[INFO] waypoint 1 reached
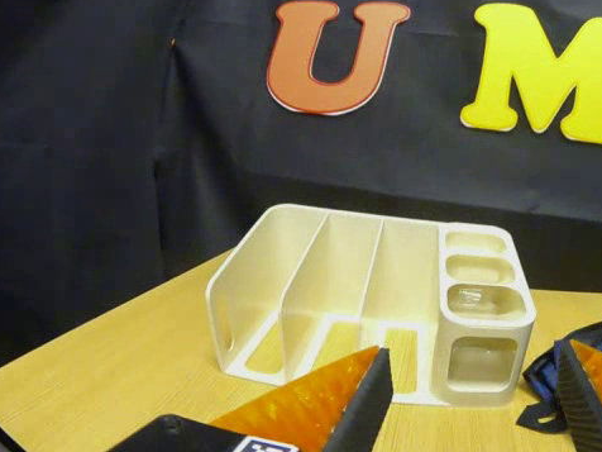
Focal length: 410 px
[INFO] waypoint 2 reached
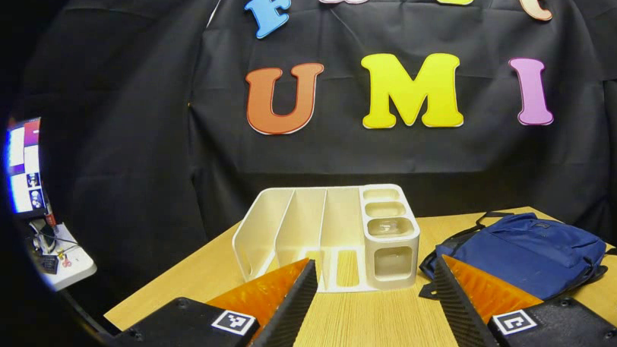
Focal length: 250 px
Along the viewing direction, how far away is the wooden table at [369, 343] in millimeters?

Roughly 251 mm

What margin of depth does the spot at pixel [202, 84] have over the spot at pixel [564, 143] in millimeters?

Roughly 389 mm

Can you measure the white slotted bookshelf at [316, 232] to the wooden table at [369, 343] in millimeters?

Roughly 346 mm

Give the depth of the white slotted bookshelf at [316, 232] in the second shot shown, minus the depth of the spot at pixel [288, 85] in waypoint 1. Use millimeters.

-214 mm

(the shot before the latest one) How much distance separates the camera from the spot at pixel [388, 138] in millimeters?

Roughly 736 mm

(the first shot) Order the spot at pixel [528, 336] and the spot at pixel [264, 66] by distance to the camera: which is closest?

The spot at pixel [528, 336]

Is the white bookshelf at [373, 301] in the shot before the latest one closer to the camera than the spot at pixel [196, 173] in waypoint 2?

Yep

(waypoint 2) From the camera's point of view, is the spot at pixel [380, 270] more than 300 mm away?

Yep

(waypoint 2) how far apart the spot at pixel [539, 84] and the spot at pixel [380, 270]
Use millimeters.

Roughly 859 mm

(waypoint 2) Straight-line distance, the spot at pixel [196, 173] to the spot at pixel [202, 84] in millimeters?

Roughly 394 mm

